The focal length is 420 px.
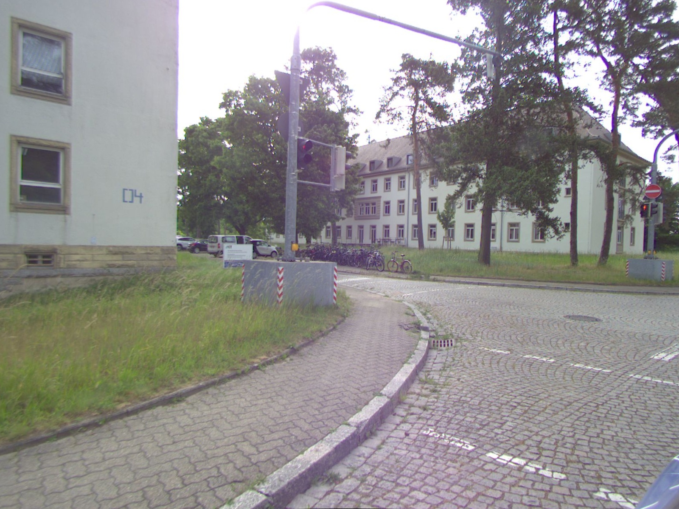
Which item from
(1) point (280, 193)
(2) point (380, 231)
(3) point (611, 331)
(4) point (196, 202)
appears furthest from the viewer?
(2) point (380, 231)

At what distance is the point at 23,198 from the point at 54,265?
7.29 ft

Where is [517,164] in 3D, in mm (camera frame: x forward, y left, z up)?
(19904, -8536, 4119)

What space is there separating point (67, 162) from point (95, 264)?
332cm

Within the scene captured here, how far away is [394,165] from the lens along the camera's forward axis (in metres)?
63.0

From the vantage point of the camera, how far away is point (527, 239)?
46.3 m

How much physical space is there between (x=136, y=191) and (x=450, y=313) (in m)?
11.9

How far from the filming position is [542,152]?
67.6 feet

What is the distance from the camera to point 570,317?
880 centimetres

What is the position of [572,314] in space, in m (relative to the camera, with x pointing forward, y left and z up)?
(9.10, -5.10, -1.26)

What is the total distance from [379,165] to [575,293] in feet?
181

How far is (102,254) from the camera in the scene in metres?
14.7

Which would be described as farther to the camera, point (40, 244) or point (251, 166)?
point (251, 166)

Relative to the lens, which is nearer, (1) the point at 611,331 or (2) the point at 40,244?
(1) the point at 611,331

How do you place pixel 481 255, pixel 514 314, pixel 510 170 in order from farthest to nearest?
1. pixel 481 255
2. pixel 510 170
3. pixel 514 314

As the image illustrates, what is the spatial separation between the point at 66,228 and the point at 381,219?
52981 millimetres

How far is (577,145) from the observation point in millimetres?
19915

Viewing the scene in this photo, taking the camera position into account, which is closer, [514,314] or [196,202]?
[514,314]

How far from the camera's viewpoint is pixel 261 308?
6442 mm

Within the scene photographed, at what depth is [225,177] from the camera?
96.8 ft

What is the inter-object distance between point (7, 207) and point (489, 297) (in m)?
14.7

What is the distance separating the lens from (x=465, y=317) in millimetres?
9146

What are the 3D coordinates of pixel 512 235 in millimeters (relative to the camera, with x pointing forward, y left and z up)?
(48181, -20049, 2159)
